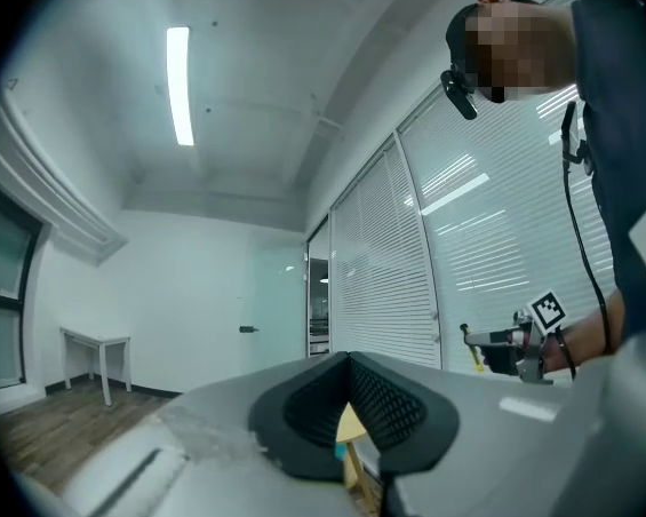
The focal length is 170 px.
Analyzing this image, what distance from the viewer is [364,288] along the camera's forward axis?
1.216m

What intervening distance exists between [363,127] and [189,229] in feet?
8.342

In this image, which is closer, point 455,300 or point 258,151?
point 455,300

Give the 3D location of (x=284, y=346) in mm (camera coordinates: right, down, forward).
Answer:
(-528, 1149, 2123)

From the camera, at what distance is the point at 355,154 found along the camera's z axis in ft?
4.938

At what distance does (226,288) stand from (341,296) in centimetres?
152.6

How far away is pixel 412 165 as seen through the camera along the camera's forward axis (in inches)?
34.18

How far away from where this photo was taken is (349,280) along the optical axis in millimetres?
1425

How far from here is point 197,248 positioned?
83.59 inches

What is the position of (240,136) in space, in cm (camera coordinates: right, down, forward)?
(-117.0, -168.1, 202.7)

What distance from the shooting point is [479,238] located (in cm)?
51.4

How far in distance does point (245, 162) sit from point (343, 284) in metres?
2.479

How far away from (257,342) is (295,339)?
0.497 meters

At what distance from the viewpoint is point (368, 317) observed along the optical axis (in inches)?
44.11

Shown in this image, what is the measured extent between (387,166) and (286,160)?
6.253 feet

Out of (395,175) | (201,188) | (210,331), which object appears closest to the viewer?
(395,175)

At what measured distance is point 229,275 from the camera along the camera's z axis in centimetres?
216.1

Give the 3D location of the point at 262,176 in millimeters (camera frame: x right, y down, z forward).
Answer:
(-1074, -1423, 2815)

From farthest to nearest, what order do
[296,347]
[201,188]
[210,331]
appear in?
1. [201,188]
2. [296,347]
3. [210,331]

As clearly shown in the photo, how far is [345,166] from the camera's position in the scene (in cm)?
166.7

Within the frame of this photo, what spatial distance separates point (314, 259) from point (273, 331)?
1.347m

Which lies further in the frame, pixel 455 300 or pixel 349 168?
pixel 349 168

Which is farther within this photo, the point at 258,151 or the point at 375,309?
the point at 258,151
